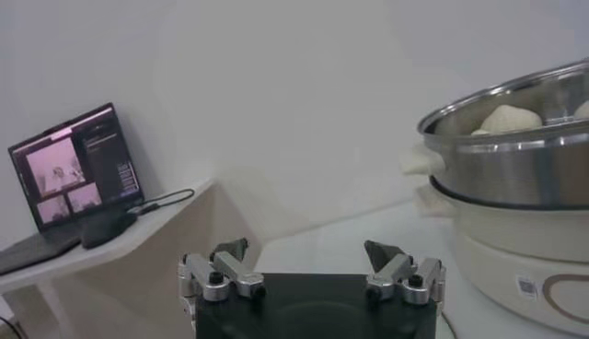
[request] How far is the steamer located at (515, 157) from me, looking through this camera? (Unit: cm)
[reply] 25.6
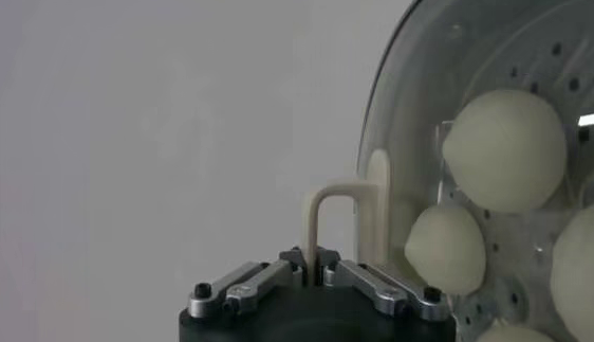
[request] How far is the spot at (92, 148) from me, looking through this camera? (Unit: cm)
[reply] 48.6
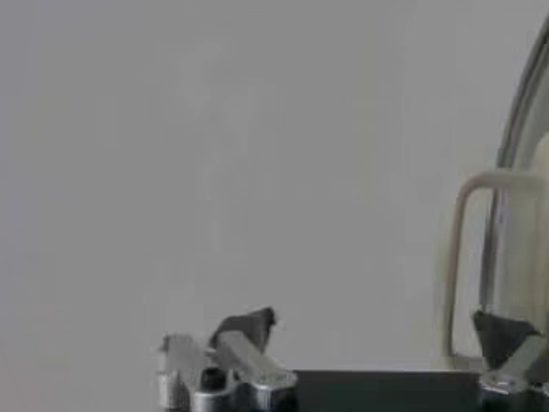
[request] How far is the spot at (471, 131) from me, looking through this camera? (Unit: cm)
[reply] 51.1
